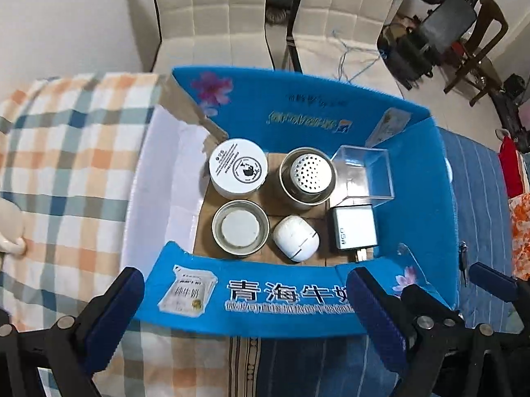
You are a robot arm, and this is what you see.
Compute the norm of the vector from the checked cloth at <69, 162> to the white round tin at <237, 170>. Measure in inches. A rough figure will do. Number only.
10
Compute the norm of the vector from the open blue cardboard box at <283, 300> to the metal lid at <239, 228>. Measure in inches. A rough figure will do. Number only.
4
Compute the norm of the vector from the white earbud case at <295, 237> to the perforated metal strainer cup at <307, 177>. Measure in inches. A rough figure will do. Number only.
3
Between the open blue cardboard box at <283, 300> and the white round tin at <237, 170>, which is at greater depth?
white round tin
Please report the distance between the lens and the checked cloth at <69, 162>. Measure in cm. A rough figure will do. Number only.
31
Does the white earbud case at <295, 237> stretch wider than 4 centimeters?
yes
